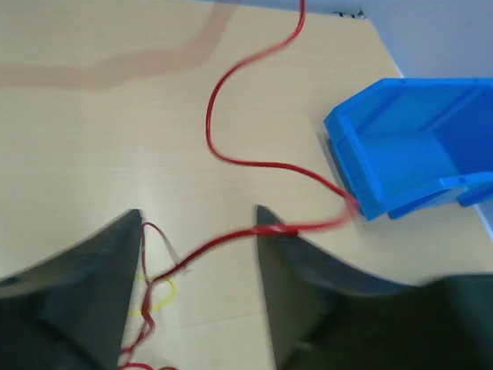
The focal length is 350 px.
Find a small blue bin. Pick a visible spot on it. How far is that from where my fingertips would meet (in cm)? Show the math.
Where the fingertips would meet: pixel (198, 215), depth ≈ 14.9 cm
Small blue bin: pixel (413, 140), depth ≈ 55.1 cm
Ahead = object depth - fingertip depth = 55.1 - 14.9 = 40.2 cm
Right of the fingertips ≈ 32.6 cm
Down from the fingertips ≈ -6.6 cm
Distance = sqrt(ahead^2 + right^2 + down^2) = sqrt(40.2^2 + 32.6^2 + (-6.6)^2) = 52.2 cm
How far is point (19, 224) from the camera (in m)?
0.352
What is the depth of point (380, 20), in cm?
69.3
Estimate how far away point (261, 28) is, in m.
0.604
